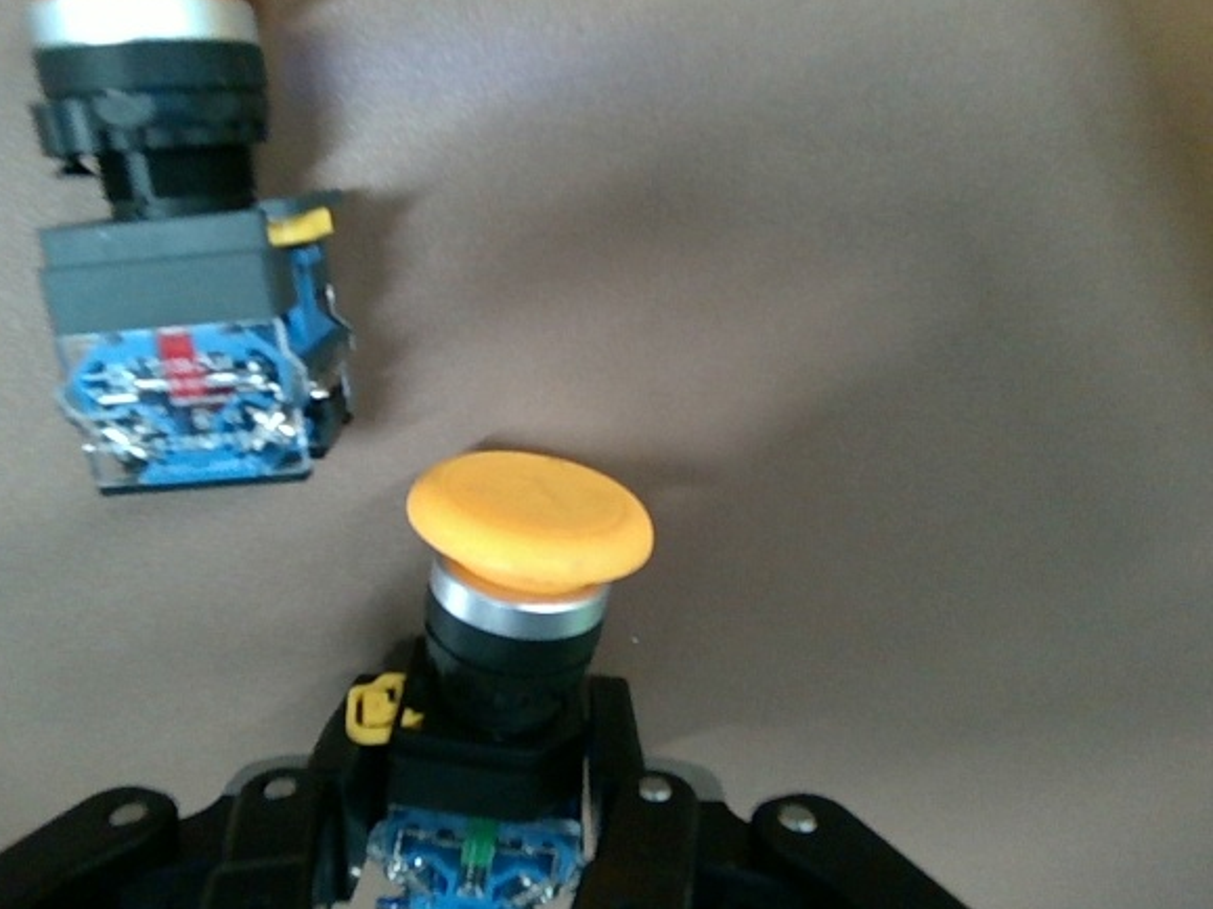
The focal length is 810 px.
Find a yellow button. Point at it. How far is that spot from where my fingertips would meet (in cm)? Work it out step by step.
Where the fingertips would meet: pixel (494, 723), depth ≈ 16.4 cm
Yellow button: pixel (539, 524), depth ≈ 12.6 cm
Ahead = object depth − fingertip depth = 12.6 − 16.4 = -3.8 cm
Right of the fingertips ≈ 0.9 cm
Down from the fingertips ≈ -4.5 cm
Total distance = √(ahead² + right² + down²) = √((-3.8)² + 0.9² + (-4.5)²) = 6.0 cm
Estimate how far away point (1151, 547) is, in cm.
15.1
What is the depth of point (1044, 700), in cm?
16.1
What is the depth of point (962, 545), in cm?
15.2
